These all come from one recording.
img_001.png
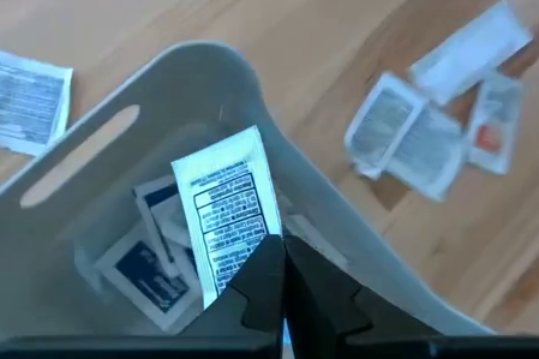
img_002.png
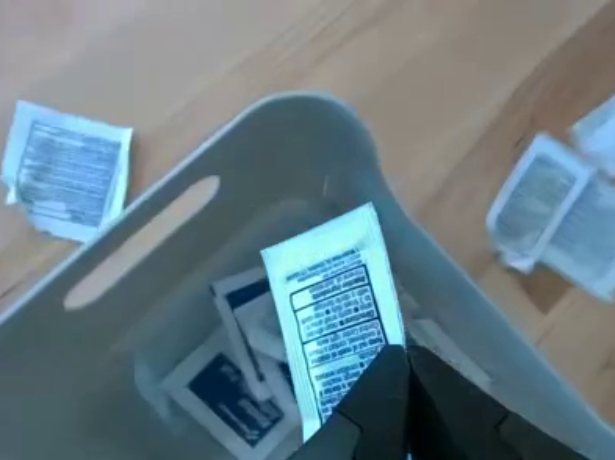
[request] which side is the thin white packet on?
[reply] right
